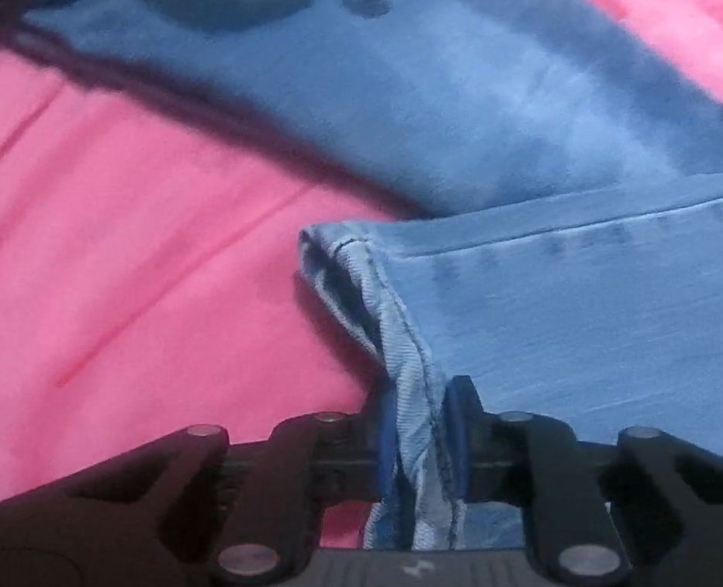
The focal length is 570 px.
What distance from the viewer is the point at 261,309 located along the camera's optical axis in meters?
0.19

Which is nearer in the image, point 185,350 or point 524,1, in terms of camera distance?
point 185,350

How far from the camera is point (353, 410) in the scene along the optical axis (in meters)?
0.18

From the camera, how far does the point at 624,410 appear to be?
16.1 cm

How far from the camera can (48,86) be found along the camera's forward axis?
0.21 m

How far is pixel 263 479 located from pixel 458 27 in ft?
0.68

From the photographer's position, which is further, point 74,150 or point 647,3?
point 647,3

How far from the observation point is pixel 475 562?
0.06 metres

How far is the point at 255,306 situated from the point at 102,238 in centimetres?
6.1

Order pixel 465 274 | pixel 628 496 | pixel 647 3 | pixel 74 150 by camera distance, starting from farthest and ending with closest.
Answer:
pixel 647 3 → pixel 74 150 → pixel 465 274 → pixel 628 496

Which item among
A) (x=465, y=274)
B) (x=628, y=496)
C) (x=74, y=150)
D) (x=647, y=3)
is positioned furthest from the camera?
(x=647, y=3)

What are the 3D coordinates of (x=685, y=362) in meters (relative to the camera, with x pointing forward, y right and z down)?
(0.167, 0.104, 0.023)

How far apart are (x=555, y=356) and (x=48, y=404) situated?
160mm

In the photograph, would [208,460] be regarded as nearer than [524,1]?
Yes

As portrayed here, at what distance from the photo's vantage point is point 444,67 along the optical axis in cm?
21.3

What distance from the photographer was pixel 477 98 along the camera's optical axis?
0.688 feet

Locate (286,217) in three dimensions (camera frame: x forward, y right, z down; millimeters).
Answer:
(204, -27, -27)

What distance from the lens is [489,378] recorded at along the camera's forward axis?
0.16m

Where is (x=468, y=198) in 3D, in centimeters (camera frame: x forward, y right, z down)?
(20.2, 3.8, -3.3)

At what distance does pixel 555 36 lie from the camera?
0.23 meters

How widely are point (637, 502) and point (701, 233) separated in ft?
0.51

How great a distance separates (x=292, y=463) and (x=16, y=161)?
18.3 centimetres

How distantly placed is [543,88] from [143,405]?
0.19 m
